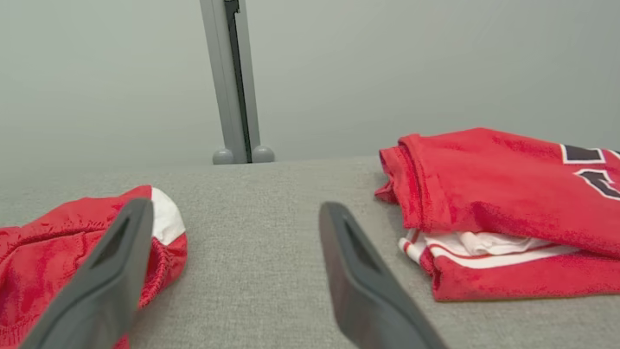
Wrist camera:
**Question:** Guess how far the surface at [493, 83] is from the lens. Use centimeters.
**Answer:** 69.1 cm

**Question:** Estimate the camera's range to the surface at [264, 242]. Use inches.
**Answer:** 12.4 in

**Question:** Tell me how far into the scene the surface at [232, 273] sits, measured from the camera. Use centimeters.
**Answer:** 28.7 cm

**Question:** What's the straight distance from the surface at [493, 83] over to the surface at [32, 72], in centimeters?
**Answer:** 74.8 cm

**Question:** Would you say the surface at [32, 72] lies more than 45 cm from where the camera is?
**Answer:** yep

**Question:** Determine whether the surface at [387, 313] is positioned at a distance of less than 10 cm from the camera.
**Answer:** yep

